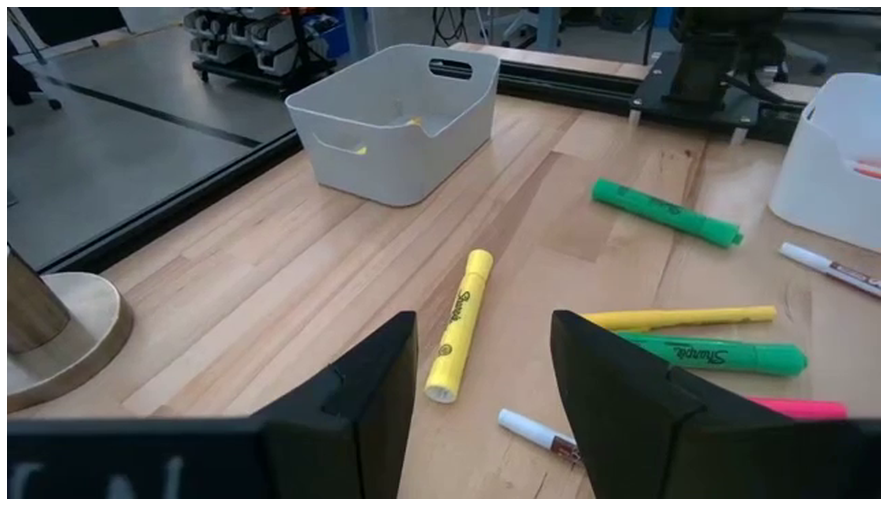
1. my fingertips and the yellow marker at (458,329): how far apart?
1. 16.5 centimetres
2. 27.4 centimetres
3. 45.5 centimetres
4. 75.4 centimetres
1. 16.5 centimetres
